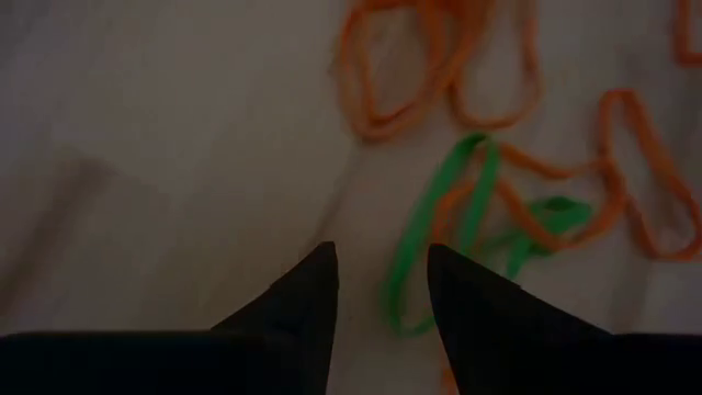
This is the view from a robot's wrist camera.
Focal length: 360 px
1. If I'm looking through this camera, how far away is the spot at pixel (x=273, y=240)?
12.3 cm
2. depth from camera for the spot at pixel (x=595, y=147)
15.3 cm
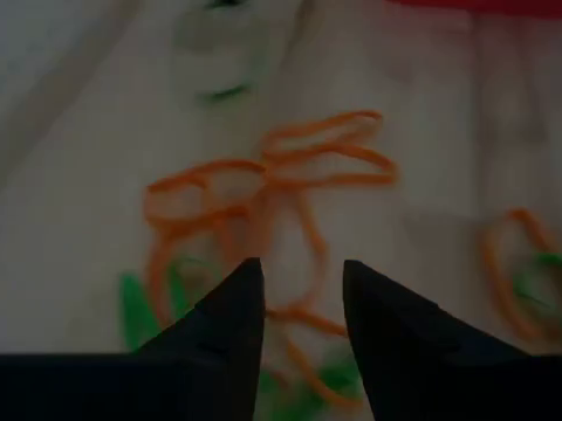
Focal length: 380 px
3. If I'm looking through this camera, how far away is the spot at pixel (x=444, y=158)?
23.2 cm
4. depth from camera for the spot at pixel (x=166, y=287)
16.9 cm
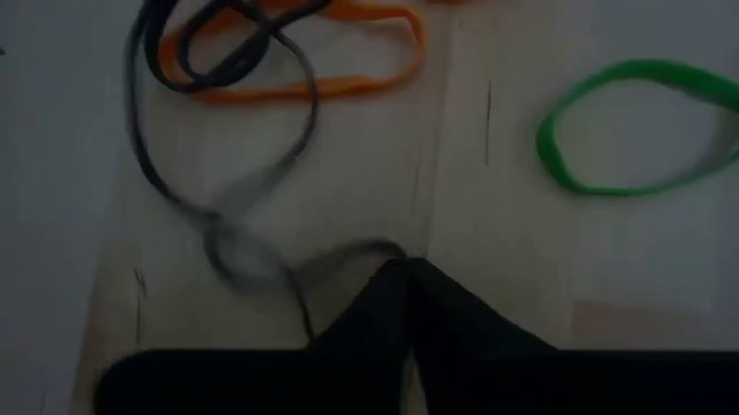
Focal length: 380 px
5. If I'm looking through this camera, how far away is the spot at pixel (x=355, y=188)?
10.8 cm
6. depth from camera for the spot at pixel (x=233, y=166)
11.4 cm
